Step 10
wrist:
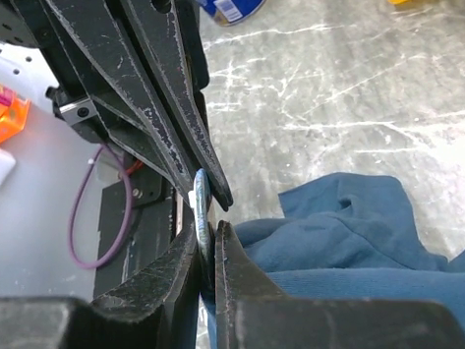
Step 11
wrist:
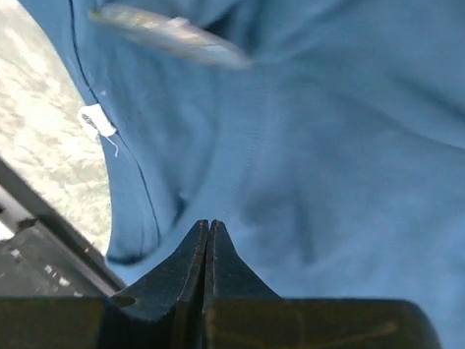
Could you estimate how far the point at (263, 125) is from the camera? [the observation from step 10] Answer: Looks like 0.442 m.
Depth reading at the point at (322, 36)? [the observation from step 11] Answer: The camera is 0.151 m from the point at (322, 36).
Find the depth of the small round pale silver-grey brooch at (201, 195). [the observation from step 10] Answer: I'd estimate 0.139 m.
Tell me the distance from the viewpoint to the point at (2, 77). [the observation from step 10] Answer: The point at (2, 77) sits about 0.398 m away.
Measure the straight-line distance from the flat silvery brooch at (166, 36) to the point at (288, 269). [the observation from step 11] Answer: Close to 0.124 m.
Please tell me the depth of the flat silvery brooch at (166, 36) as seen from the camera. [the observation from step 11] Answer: Close to 0.148 m.
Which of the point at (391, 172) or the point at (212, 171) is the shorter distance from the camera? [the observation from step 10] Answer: The point at (212, 171).
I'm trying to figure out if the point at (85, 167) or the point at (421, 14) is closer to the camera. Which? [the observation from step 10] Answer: The point at (421, 14) is nearer the lens.
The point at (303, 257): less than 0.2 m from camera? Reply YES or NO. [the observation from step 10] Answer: NO.
